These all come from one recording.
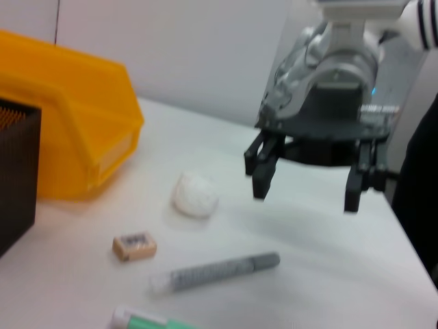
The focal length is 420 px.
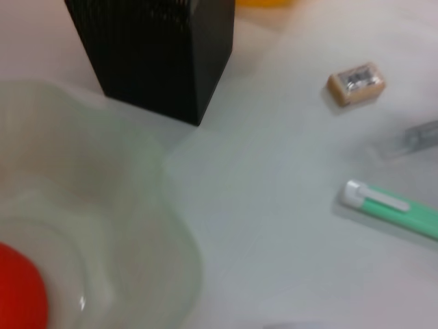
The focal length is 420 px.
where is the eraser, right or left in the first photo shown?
left
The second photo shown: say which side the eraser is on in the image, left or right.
right
